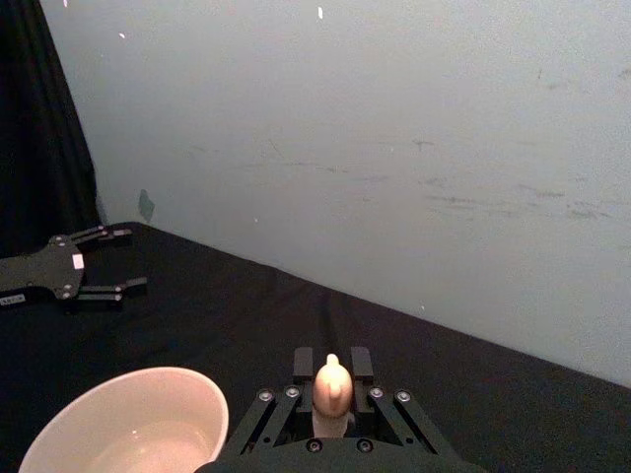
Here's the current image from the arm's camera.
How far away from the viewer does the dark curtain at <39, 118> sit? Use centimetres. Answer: 81.4
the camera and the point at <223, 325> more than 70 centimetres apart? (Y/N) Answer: N
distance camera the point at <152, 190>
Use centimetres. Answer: 78.5
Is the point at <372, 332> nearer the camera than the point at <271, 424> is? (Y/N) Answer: N
